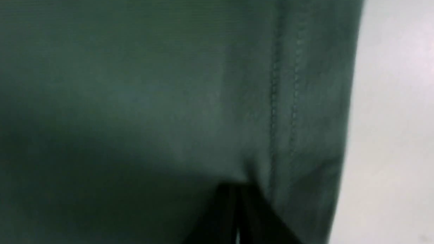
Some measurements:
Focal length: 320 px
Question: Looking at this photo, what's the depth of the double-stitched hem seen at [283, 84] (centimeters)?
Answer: About 10.7 centimeters from the camera.

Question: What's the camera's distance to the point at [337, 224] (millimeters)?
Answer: Roughly 130 millimeters.

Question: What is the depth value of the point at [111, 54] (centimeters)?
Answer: Maybe 10.1 centimeters.

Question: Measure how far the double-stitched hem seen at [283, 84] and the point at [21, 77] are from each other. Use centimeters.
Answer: Looks like 8.3 centimeters.

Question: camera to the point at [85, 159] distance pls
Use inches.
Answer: That's 4.4 inches.

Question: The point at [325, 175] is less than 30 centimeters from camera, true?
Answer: yes

